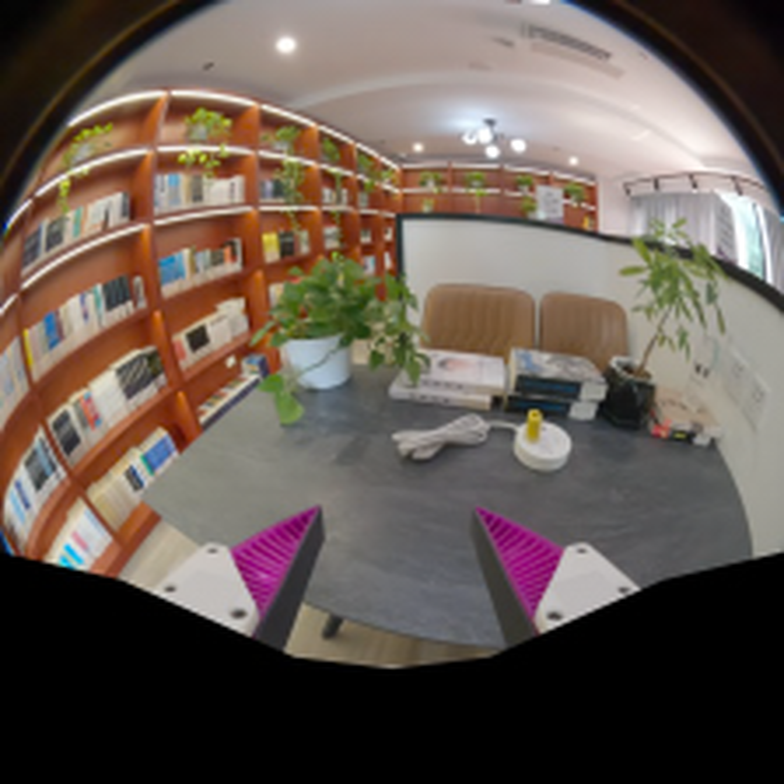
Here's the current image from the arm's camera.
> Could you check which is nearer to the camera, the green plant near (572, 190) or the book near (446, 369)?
It's the book.
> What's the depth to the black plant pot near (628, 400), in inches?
It's 18.7 inches away.
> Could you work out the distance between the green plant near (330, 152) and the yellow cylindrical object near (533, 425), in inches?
They're about 119.2 inches apart.
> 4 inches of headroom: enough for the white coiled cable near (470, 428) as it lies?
yes
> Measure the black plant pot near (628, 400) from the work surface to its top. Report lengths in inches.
It's 4.5 inches tall.
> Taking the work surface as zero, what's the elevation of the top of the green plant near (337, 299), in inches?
Its top is 10.8 inches up.
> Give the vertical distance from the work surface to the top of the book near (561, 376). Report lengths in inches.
It reaches 3.5 inches.
